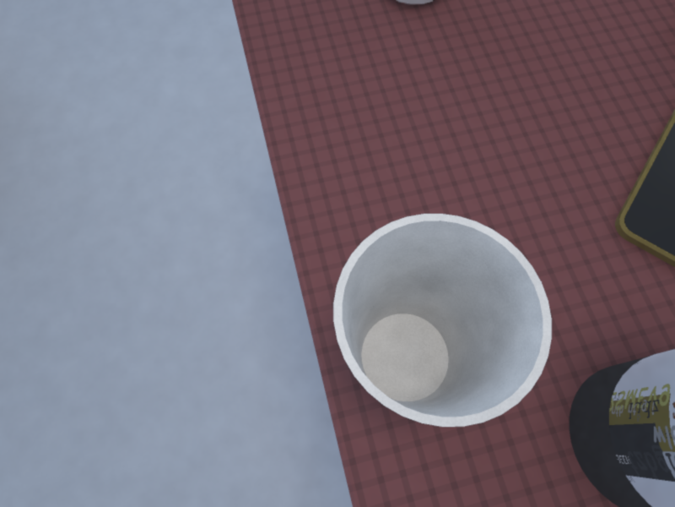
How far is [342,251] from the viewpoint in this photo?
28.7cm

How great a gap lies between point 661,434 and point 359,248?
0.14 m

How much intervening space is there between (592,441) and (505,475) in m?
0.05

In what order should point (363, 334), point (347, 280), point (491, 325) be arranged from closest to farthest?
point (347, 280), point (491, 325), point (363, 334)

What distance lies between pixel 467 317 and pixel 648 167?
176mm

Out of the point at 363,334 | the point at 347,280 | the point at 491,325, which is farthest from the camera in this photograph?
the point at 363,334

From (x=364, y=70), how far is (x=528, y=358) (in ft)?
0.81

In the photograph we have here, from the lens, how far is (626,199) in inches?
11.71

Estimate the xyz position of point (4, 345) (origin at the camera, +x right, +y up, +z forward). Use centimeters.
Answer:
(-75.7, -20.8, 106.4)

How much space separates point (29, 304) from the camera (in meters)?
1.10

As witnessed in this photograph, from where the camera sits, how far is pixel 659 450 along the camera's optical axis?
0.18 m

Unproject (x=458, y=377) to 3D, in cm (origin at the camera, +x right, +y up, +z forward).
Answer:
(6.0, -6.1, 23.2)

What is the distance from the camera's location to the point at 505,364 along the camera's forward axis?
0.18 m

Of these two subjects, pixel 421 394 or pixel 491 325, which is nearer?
pixel 491 325

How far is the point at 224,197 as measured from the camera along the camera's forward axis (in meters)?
1.20

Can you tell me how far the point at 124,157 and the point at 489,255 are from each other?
1.26 metres

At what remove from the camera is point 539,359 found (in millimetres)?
161

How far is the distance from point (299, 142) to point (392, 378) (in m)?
0.17

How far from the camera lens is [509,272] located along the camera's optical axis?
0.18 metres

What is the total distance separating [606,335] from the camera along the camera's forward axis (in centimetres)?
26.8

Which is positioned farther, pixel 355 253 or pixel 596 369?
pixel 596 369

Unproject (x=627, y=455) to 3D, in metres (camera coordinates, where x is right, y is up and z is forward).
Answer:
(0.124, -0.086, 0.200)

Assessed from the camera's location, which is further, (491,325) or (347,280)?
(491,325)
